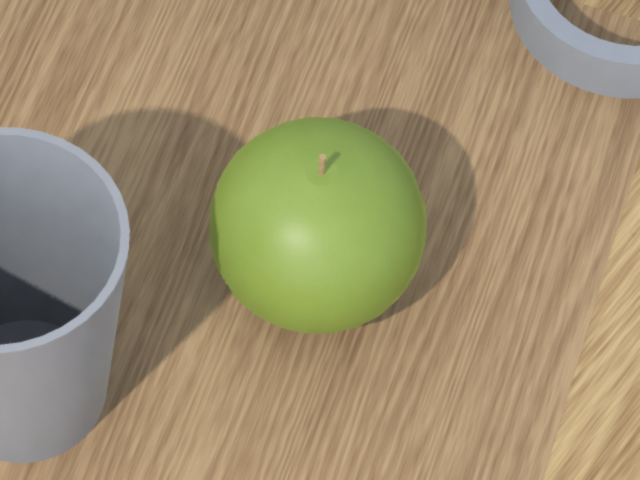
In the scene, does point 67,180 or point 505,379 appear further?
point 505,379

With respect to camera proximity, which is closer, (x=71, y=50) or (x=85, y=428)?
(x=85, y=428)

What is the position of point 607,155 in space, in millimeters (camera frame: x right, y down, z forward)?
(115, -34, 860)

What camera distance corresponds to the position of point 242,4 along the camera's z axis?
890mm

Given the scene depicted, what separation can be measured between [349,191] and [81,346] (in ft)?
0.386

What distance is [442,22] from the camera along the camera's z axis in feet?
2.919

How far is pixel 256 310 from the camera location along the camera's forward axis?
2.567 ft

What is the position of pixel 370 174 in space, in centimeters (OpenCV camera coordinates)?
(1.8, -2.3, 76.6)

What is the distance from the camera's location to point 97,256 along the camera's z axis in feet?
2.458

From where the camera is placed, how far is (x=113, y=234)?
28.39 inches

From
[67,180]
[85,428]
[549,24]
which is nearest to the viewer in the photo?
[67,180]

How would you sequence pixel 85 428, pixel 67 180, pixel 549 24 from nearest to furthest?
pixel 67 180, pixel 85 428, pixel 549 24

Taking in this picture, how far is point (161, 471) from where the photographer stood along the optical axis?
78.3cm

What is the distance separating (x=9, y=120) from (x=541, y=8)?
218mm

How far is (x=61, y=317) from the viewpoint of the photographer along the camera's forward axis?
0.801 metres

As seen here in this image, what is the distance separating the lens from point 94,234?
0.742m

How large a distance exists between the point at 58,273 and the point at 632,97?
25.1 cm

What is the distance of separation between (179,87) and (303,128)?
0.345 ft

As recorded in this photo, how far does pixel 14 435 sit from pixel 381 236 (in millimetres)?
147

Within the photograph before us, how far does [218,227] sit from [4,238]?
0.077 m

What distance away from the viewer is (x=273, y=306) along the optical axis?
772 millimetres

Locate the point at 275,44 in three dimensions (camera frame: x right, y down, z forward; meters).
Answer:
(-0.018, -0.080, 0.881)
